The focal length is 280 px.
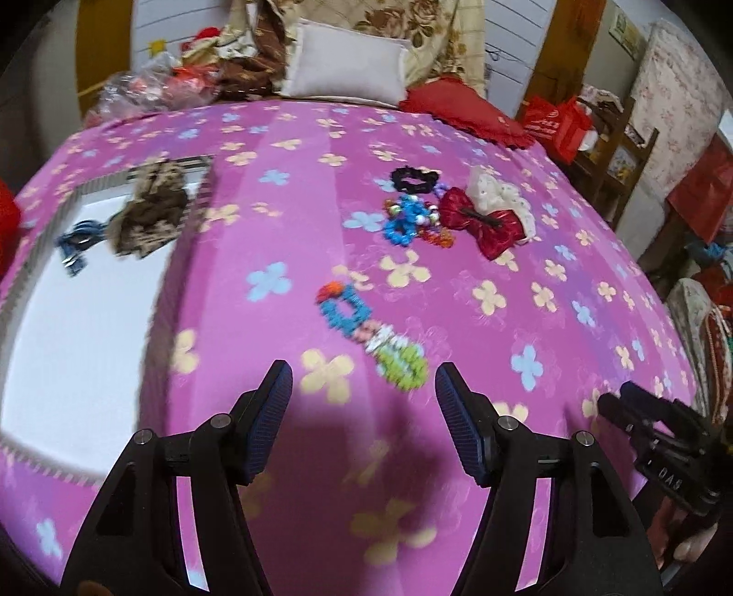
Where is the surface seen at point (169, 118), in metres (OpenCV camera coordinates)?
(-0.456, -0.430, 0.445)

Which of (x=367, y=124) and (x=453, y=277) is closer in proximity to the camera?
(x=453, y=277)

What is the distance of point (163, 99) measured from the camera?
51.3 centimetres

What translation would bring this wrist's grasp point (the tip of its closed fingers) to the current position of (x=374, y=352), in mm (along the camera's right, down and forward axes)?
(8, 1, 60)

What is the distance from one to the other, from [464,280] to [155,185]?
1.115 feet

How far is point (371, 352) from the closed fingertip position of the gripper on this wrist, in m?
0.060

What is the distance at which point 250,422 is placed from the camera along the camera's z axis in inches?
2.90

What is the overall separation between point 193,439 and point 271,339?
0.122m

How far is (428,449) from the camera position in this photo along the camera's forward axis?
0.156 m

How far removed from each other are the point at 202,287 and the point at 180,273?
2.2cm

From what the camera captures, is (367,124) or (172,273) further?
(367,124)

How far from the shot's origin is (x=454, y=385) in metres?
0.093

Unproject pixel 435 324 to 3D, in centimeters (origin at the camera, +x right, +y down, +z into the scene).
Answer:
(5.8, 1.9, 21.7)

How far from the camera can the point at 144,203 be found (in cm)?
20.7

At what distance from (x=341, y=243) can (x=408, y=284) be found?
0.072m

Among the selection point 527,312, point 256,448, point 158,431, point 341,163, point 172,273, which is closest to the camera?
point 256,448

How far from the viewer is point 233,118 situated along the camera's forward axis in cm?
44.1

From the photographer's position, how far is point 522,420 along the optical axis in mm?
175

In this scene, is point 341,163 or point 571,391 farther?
point 341,163

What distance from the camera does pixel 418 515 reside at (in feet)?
0.422

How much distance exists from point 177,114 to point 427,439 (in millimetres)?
787

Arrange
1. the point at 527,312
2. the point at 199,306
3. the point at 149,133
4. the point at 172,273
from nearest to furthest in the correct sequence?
1. the point at 172,273
2. the point at 199,306
3. the point at 527,312
4. the point at 149,133

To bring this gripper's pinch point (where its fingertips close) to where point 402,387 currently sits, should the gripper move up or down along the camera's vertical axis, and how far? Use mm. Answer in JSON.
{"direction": "down", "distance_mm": 23}

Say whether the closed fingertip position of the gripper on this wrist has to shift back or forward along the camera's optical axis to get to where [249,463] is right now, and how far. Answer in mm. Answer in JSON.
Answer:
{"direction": "back", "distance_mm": 67}

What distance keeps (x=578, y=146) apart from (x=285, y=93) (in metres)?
1.213

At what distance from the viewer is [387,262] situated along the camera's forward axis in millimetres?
250

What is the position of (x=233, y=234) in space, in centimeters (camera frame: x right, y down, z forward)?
(-12.0, -6.0, 23.8)
